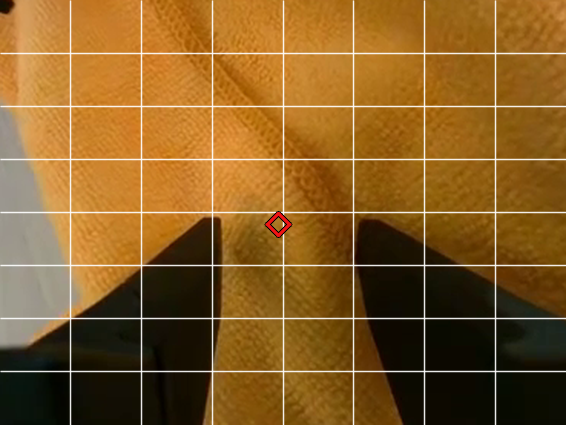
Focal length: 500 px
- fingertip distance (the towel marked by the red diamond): 10 millimetres
